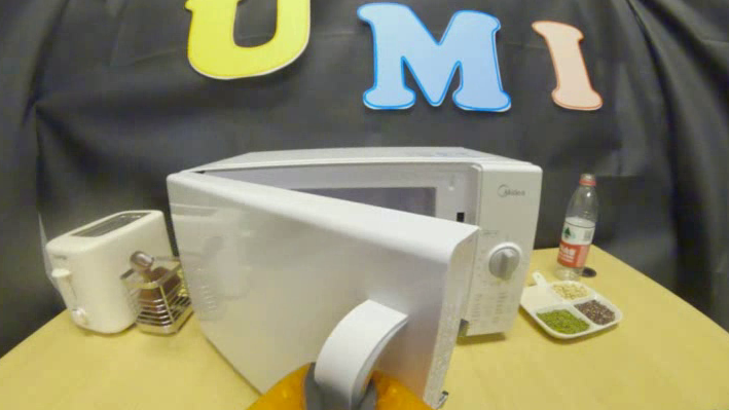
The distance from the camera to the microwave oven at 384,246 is 13cm.
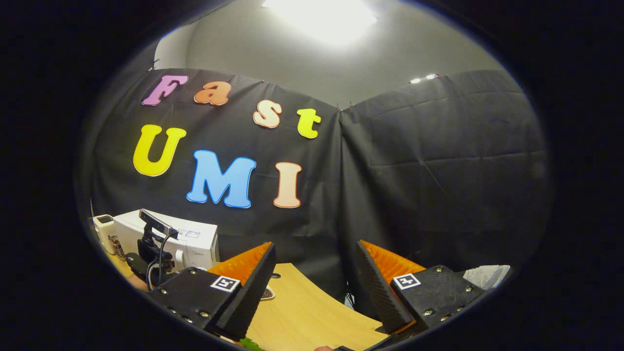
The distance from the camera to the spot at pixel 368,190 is 90cm.
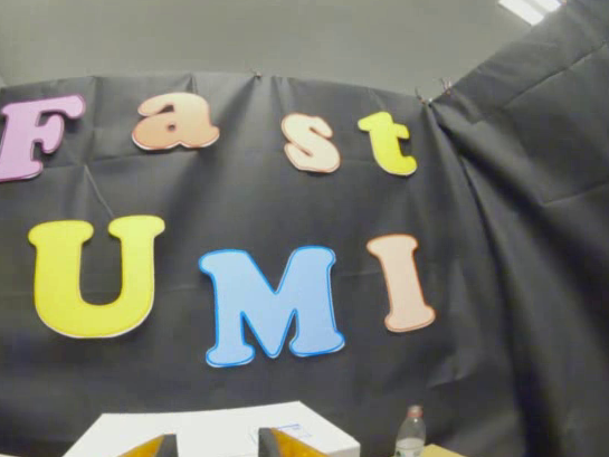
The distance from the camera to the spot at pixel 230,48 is 237cm.
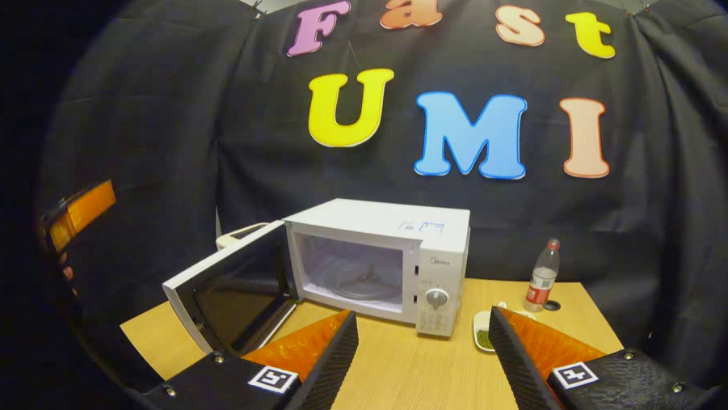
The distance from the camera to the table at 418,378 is 37cm.
